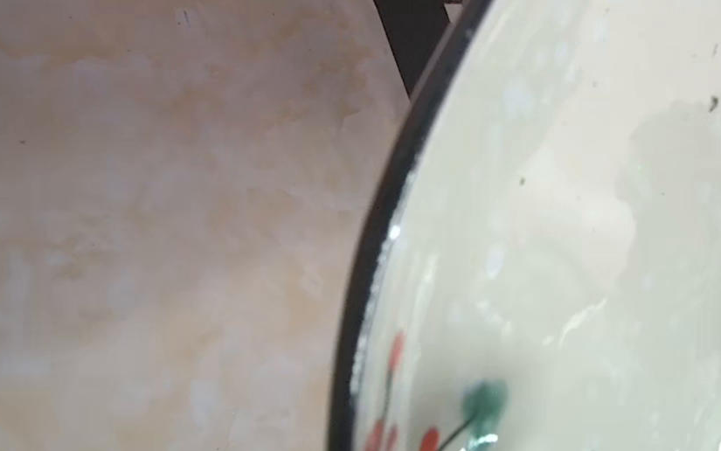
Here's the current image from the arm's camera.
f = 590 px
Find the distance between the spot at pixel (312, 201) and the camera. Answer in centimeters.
About 35.6 cm
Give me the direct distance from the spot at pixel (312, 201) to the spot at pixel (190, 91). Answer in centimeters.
About 8.3 cm
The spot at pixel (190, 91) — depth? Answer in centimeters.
About 32.2 cm
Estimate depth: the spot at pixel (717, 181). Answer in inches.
About 5.6 in
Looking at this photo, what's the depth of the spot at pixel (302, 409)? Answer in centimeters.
About 32.2 cm
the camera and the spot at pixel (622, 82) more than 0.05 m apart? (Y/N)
Y
